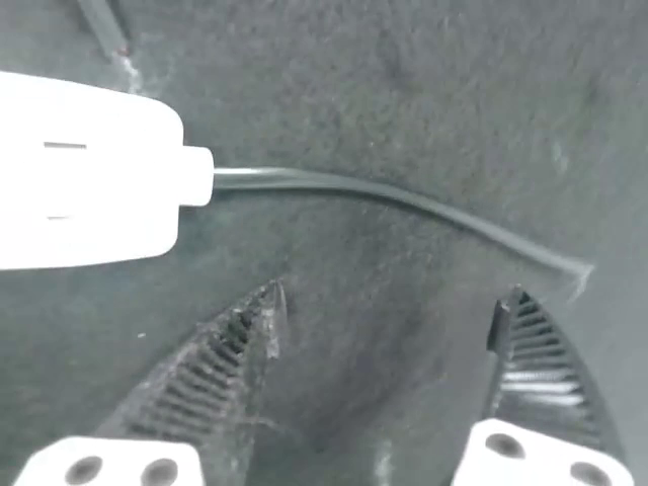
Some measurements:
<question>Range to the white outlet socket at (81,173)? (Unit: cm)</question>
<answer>9.3 cm</answer>
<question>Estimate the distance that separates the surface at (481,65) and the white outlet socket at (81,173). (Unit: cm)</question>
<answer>10.6 cm</answer>
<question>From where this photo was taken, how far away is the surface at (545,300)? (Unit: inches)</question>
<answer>6.8 in</answer>
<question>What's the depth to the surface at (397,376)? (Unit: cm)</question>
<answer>15.6 cm</answer>
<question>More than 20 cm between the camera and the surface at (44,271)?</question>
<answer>No</answer>
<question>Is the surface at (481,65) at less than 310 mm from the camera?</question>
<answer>Yes</answer>
